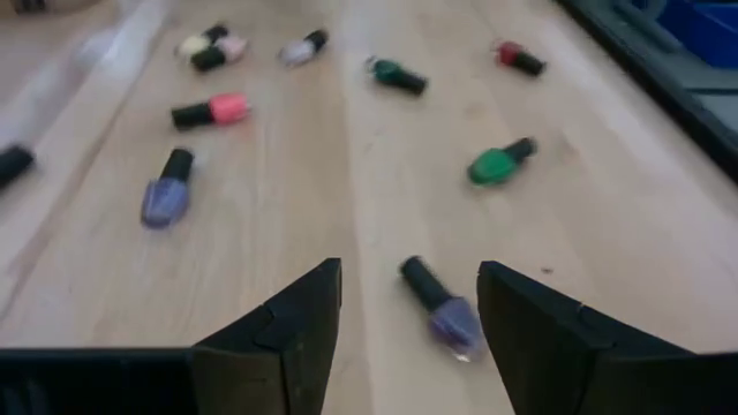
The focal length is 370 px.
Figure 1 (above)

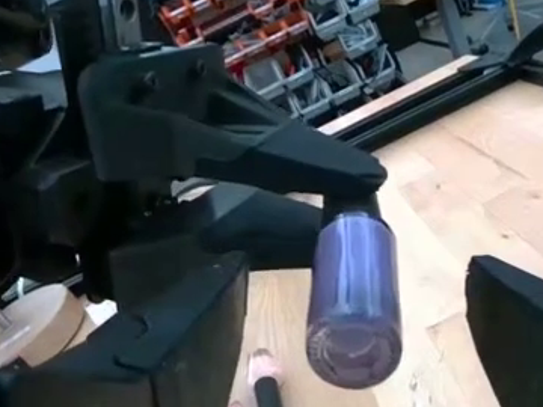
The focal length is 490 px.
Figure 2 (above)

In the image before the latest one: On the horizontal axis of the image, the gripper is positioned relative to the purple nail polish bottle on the right.
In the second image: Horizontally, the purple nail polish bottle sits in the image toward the right.
